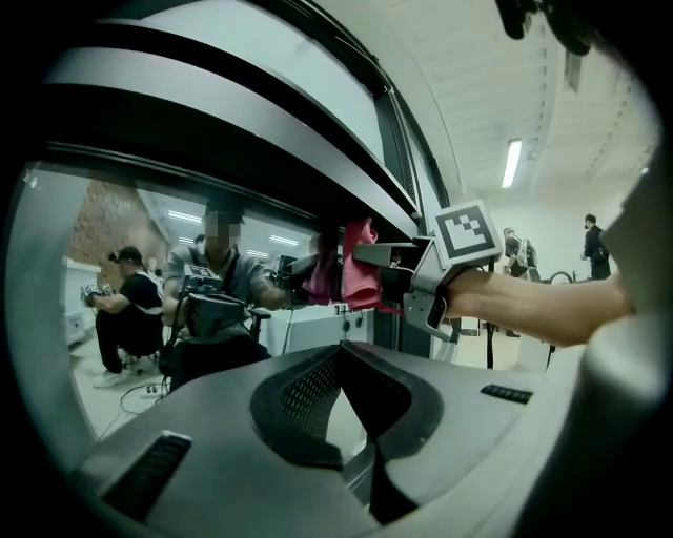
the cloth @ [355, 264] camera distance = 9.9 in
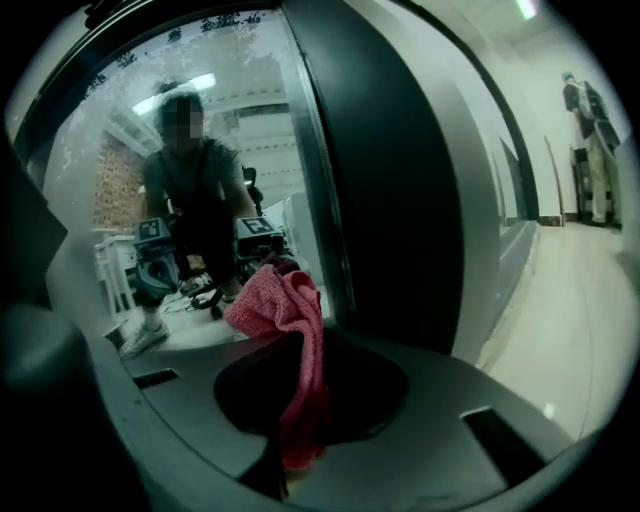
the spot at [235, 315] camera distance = 4.0 in
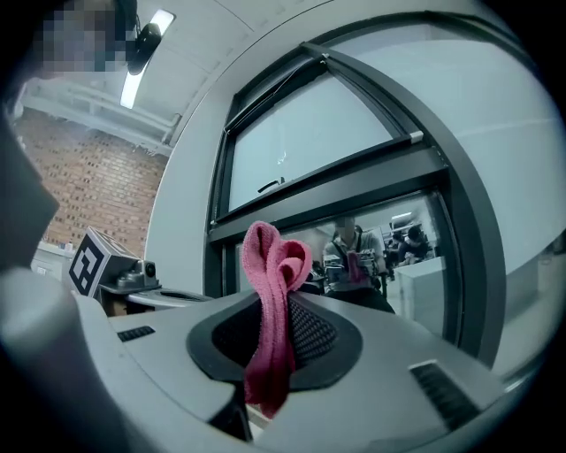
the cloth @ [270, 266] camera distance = 4.0 in
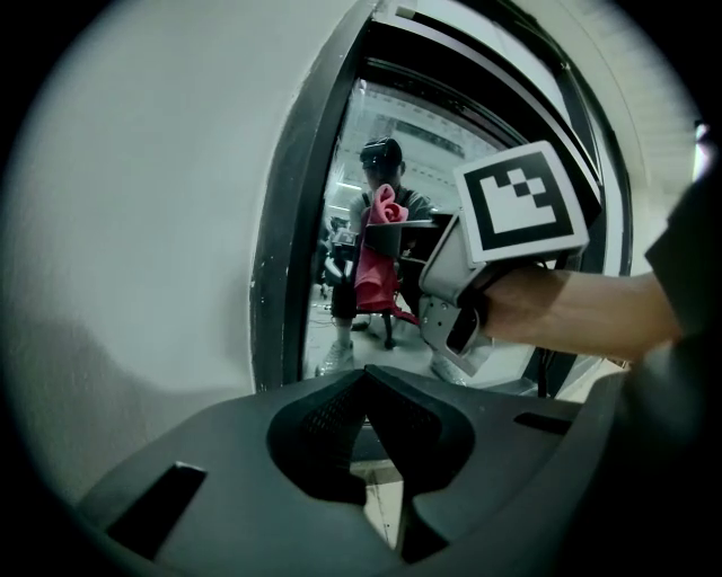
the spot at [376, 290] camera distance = 7.8 in
